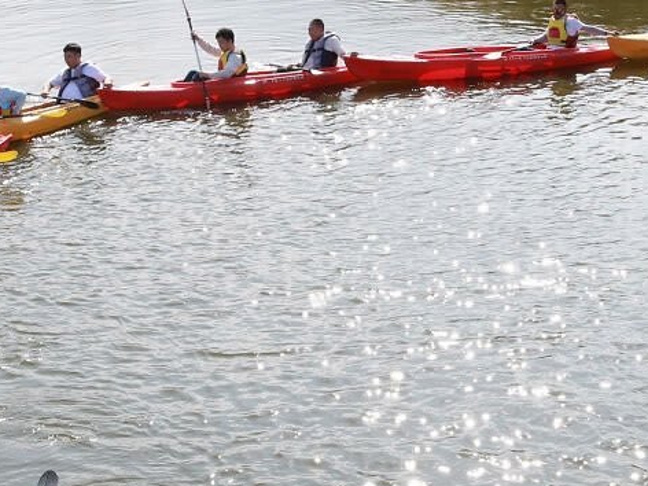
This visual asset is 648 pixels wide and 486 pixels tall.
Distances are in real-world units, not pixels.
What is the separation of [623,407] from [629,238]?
12.0 ft

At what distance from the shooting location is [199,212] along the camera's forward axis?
52.7ft

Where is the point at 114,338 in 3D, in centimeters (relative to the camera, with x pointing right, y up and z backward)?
(-213, -99, -1296)

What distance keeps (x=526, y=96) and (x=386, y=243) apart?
5.97 meters

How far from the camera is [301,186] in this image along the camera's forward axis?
16658 millimetres

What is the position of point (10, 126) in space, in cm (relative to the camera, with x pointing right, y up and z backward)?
(-463, 169, -1925)

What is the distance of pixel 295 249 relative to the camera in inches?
577

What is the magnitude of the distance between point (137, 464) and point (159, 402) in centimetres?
100

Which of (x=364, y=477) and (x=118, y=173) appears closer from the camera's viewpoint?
(x=364, y=477)

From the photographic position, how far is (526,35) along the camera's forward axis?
22.5 m

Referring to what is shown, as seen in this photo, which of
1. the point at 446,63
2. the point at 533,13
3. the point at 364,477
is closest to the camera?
the point at 364,477

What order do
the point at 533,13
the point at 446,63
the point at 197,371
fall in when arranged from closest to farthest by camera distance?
the point at 197,371 < the point at 446,63 < the point at 533,13

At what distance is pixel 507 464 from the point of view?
10.2m

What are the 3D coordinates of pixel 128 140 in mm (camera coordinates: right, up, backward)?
(-2889, 1503, -19111)

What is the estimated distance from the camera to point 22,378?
12441mm

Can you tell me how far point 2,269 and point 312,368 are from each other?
4.75 meters

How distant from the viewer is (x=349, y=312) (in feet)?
42.8

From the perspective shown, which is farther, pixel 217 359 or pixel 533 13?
pixel 533 13

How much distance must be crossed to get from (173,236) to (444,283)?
366cm

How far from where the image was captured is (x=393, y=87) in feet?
66.7

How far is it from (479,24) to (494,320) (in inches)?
471

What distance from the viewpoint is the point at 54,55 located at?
76.2 ft

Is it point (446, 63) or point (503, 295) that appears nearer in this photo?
point (503, 295)
